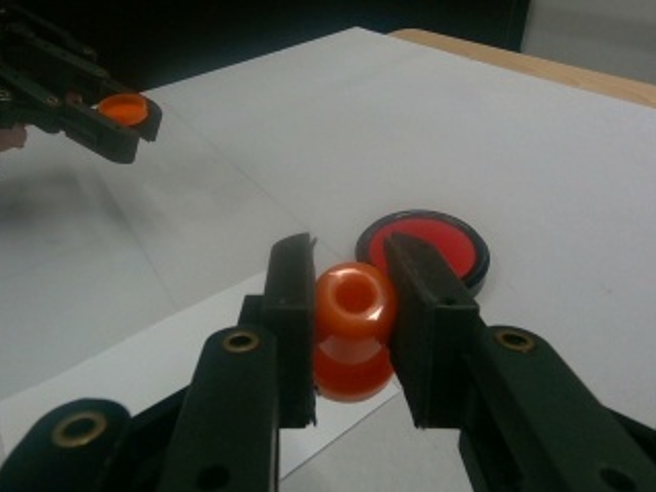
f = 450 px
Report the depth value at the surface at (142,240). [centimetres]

It's roughly 28.2 centimetres from the lens.

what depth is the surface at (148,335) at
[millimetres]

It's about 222 millimetres away.

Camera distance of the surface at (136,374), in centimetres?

The depth is 20.4 centimetres.

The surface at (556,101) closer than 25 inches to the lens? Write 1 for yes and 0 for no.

1

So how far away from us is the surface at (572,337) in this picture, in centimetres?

It's 20.3 centimetres away.

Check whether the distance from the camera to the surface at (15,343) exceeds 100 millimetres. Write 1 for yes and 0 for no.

1

